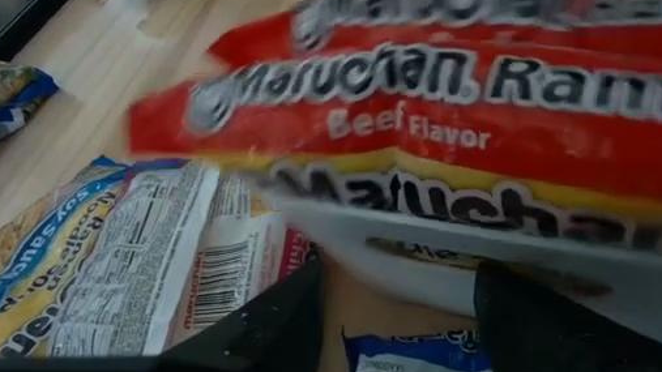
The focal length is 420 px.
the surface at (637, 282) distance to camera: 0.080 m
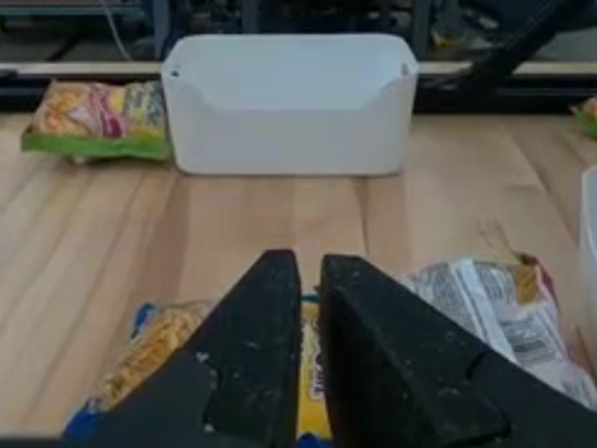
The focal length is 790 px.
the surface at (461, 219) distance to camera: 0.562 m
